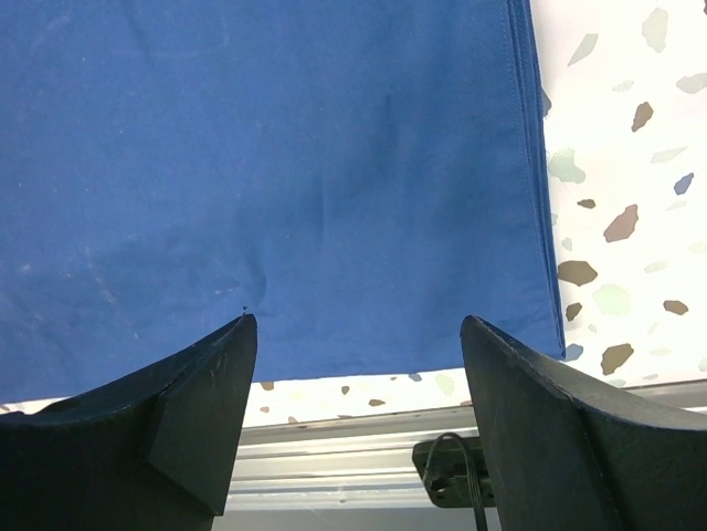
### Which is nearer in depth, the surface at (405, 508) or the surface at (502, 297)? Format: JSON
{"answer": "surface at (502, 297)"}

### What depth would a depth sensor at the camera report for the surface at (161, 39)? Report lengths in mm. Format: JSON
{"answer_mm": 218}

### Where along the depth axis is the surface at (563, 381), counting from the camera? Report lengths in mm. Format: JSON
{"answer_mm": 88}

### does the surface at (99, 154) sit further than 500 millimeters away from the lens
Format: JSON
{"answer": false}

### Taking depth into account, what's the distance between the surface at (502, 297) and the surface at (405, 508)? Report lengths in mm. Format: JSON
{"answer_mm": 242}

### please estimate depth for the surface at (39, 501)
Report lengths in mm. Format: JSON
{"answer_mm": 54}

### How far away from the viewer does the surface at (113, 279) sit? Report lengths in mm. Format: JSON
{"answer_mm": 304}

